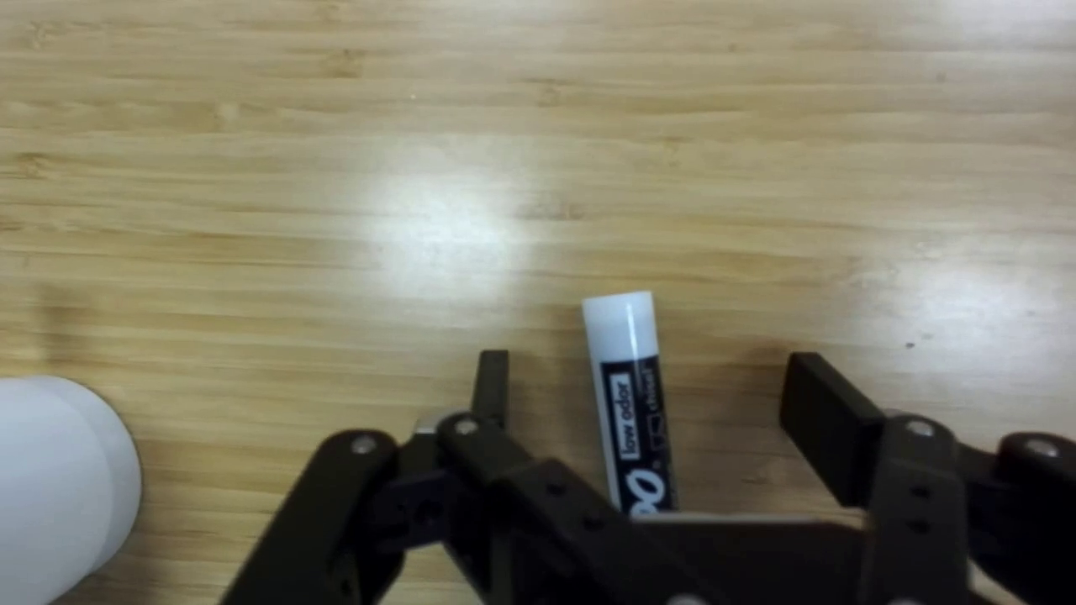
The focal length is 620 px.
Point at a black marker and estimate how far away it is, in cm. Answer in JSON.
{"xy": [629, 402], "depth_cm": 15.3}
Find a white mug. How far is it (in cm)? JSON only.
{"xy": [58, 488], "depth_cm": 15.8}
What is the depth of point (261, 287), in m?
0.180
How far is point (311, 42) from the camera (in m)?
0.177
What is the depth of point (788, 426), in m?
0.162
